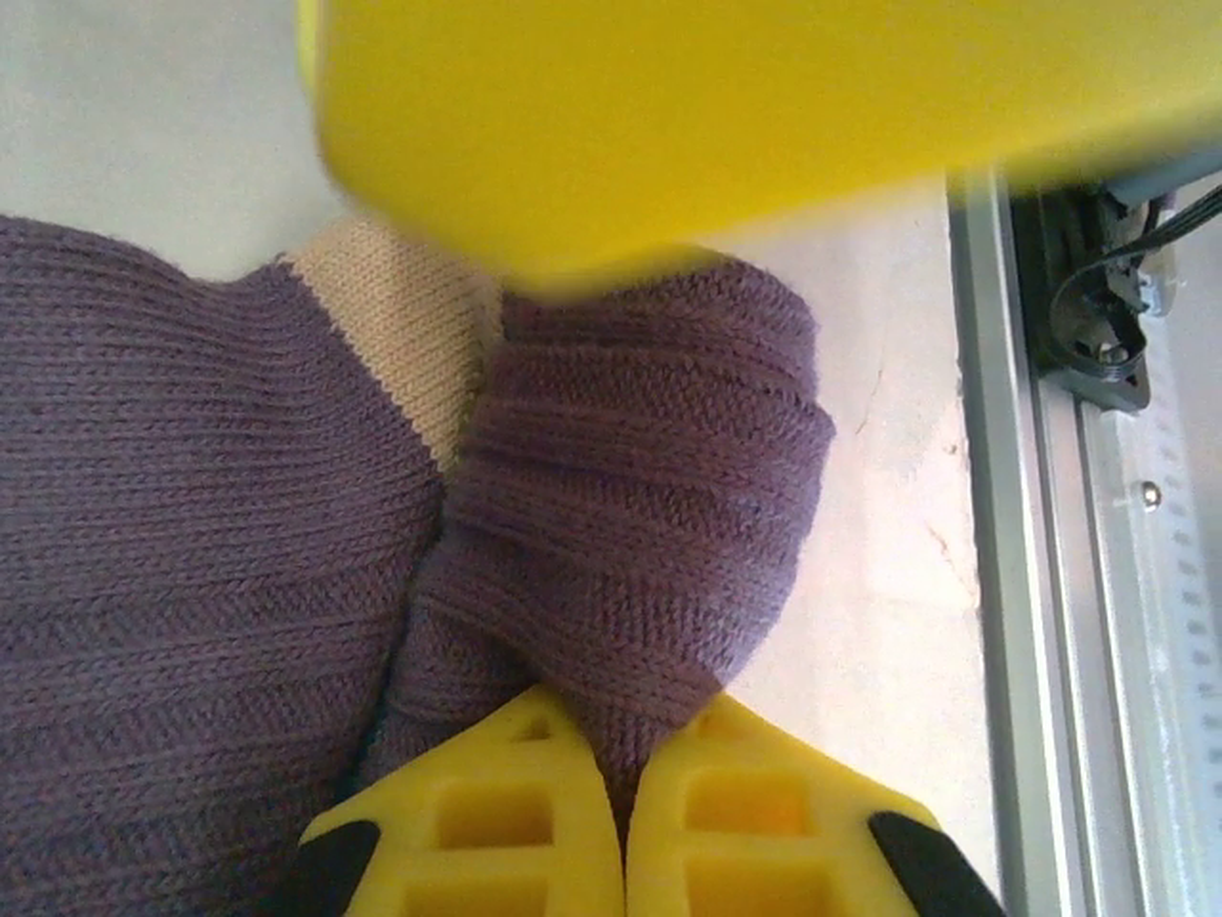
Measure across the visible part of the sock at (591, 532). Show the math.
Real span ≈ 4.4 cm
Endpoints: (449, 490), (787, 592)
Span in pixels = √((787 − 449)² + (592 − 490)²) = 353 px
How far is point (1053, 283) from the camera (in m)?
0.249
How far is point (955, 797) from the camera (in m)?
0.173
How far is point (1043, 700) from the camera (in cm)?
19.5
